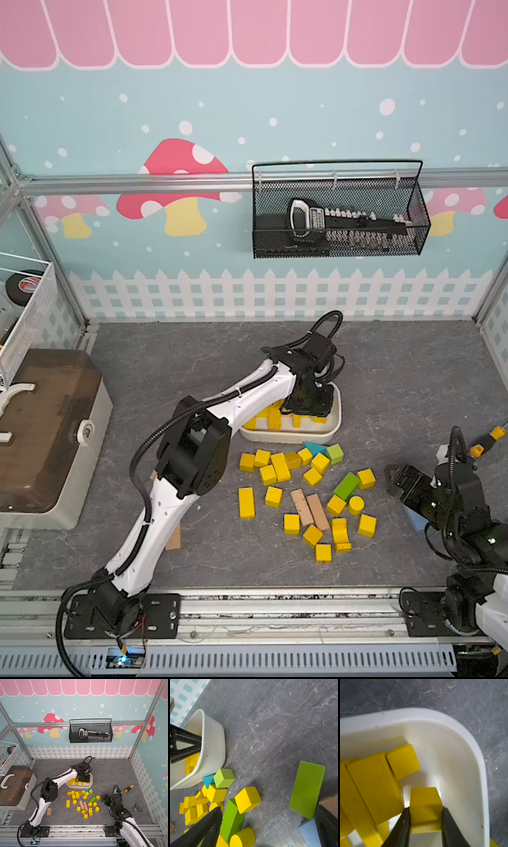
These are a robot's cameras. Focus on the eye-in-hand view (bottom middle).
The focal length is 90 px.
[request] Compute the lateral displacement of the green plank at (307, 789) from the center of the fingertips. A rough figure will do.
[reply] right 2 inches
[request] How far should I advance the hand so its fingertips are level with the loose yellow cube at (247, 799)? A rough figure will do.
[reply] 2 inches
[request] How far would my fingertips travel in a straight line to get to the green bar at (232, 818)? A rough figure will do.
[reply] 4 inches
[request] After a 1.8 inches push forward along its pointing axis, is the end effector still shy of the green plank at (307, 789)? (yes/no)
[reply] no
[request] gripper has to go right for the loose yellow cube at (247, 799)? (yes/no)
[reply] no
